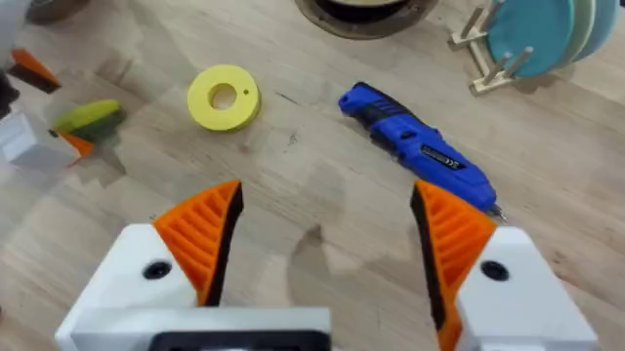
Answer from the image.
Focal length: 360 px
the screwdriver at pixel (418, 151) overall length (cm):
20.4
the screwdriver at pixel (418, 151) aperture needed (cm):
5.4
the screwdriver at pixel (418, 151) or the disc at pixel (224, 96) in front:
screwdriver
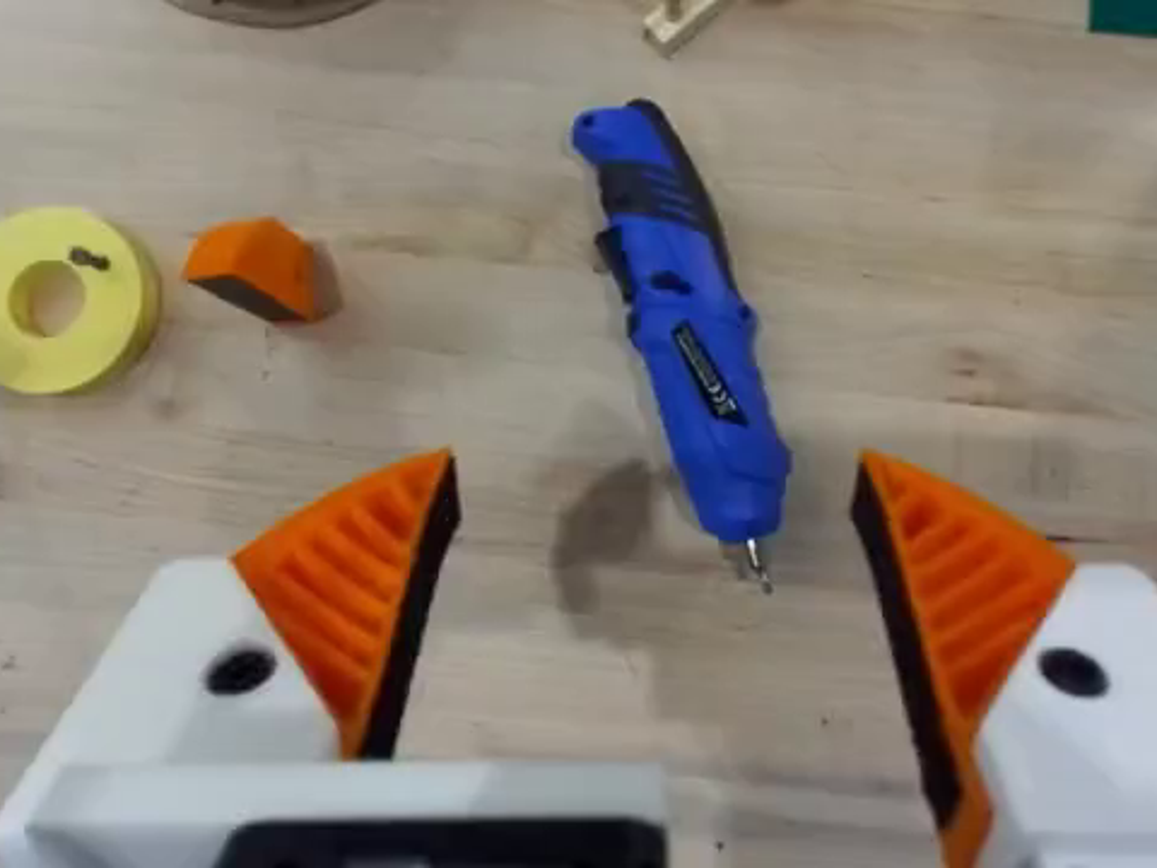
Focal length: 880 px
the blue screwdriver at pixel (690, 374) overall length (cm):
19.9
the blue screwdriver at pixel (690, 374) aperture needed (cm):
5.3
